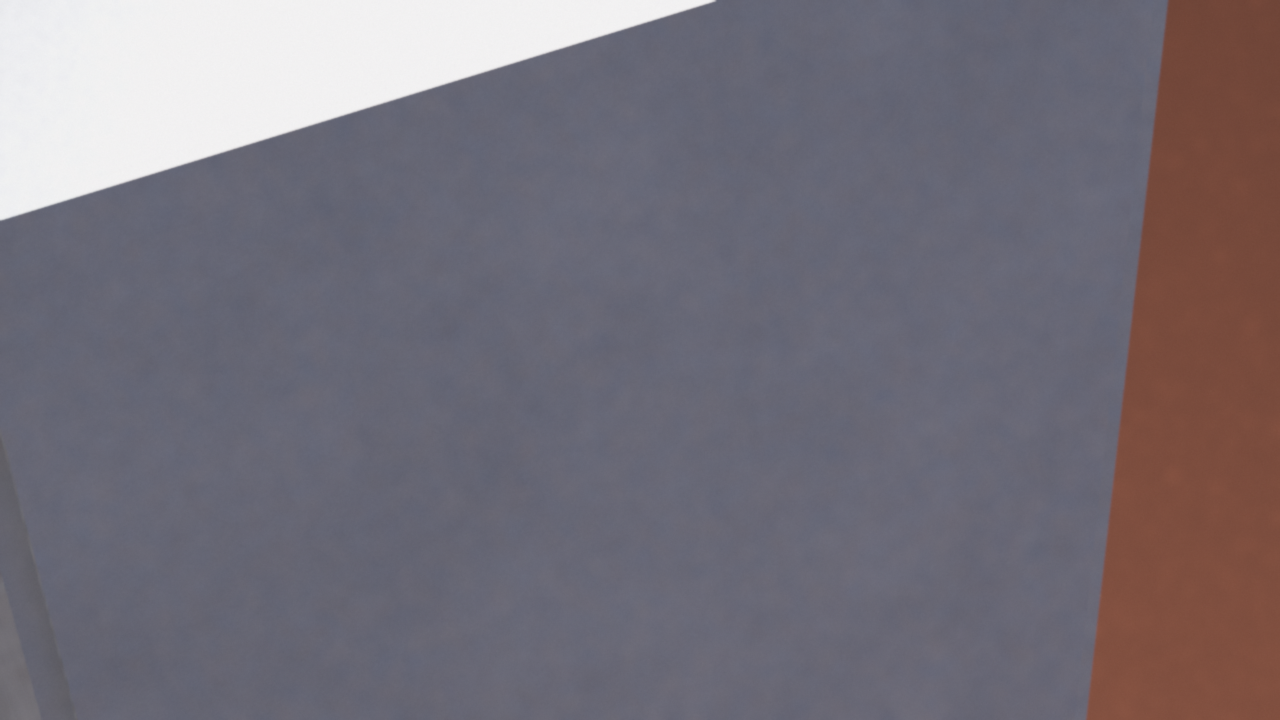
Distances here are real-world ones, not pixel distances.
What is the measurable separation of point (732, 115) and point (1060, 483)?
16.9 cm

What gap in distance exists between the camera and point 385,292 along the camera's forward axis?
0.511 metres

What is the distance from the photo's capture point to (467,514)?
21.96 inches

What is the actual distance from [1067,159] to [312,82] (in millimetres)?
180

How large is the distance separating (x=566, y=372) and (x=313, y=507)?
0.059 m

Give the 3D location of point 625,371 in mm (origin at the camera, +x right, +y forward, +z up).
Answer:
(-3, 554, -2)

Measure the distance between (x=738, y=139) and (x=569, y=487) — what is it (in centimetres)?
8.9

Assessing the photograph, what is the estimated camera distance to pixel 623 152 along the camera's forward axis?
518 mm

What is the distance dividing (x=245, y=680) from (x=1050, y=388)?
203 mm

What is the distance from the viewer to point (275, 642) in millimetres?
554

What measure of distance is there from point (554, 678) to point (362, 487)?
0.287 feet

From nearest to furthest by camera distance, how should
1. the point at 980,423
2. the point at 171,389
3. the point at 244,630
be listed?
the point at 171,389 → the point at 244,630 → the point at 980,423

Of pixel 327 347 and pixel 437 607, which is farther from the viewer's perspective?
pixel 437 607

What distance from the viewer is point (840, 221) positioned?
557 mm

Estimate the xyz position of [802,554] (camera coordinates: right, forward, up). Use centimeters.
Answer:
(3.8, 61.7, -4.6)

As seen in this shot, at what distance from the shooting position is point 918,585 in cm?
64.5

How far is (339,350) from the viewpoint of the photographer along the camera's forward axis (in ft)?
1.688

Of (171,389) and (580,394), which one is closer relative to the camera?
(171,389)

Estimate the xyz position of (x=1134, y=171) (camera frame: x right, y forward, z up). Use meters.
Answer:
(0.112, 0.591, 0.043)

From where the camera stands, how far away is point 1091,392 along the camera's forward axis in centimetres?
63.1

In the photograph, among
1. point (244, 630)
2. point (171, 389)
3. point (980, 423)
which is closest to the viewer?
point (171, 389)

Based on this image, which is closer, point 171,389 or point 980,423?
point 171,389

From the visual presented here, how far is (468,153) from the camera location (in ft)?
1.641
